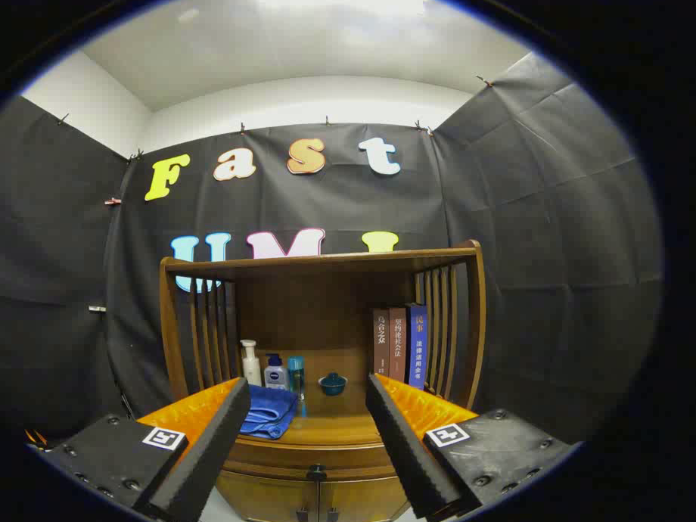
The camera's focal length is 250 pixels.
Operator: How far away from the viewer does the countertop near 340,428 sit in centimeters? Roughly is fine. Reply in plain English.
Robot: The countertop near 340,428 sits about 40 centimeters away.
Operator: Please report the distance between the lens and the folded blue towel near 270,411. Use centimeters. Roughly is fine. Reply in plain English.
Robot: That's 38 centimeters.
Operator: depth of the brown wooden cabinet near 317,311
Use centimeters. Roughly is fine. Reply in plain English.
Robot: Close to 72 centimeters.
